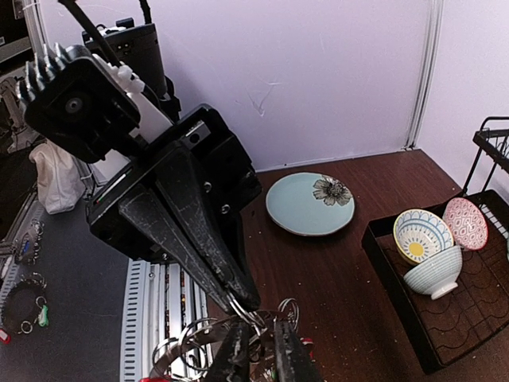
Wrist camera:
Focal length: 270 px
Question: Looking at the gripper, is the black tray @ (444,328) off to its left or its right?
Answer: Right.

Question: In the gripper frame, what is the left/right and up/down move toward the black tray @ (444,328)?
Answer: Right 11.9 inches, down 9.9 inches.

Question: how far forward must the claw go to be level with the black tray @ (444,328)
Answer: 5.8 inches.

